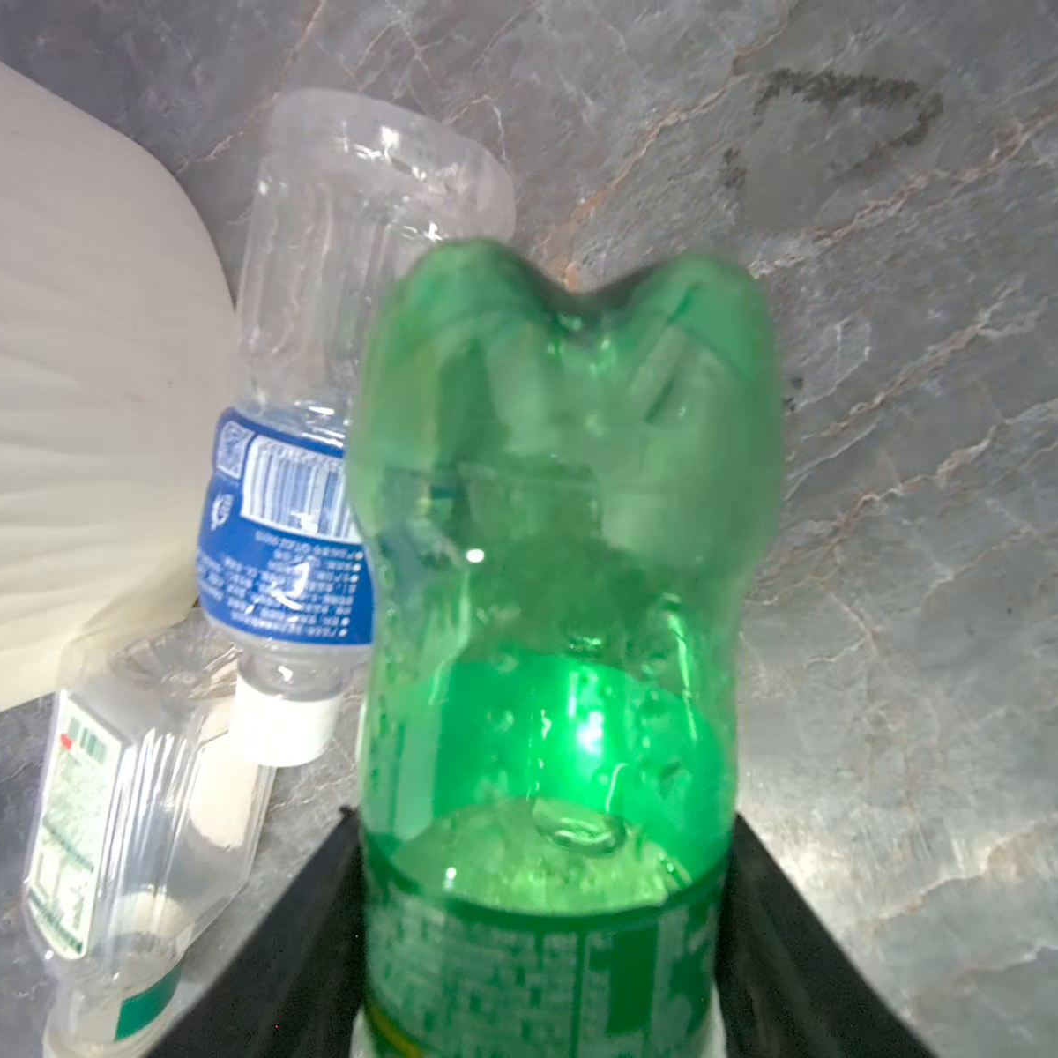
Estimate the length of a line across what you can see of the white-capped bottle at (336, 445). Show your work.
True size ≈ 16.0 cm
Edge pixels: (273, 764), (403, 110)
Size in the image = √((403 - 273)² + (764 - 110)²) = 667 px
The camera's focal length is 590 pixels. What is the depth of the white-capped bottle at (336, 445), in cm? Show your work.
Distance = focal length · true size / size in the image = 590 · 16.0 / 667 = 14.2 cm
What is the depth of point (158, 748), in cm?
17.1
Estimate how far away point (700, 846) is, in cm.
7.2
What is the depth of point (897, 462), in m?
0.145
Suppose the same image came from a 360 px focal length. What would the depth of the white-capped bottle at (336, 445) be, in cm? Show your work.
Distance = focal length · true size / size in the image = 360 · 16.0 / 667 = 8.6 cm
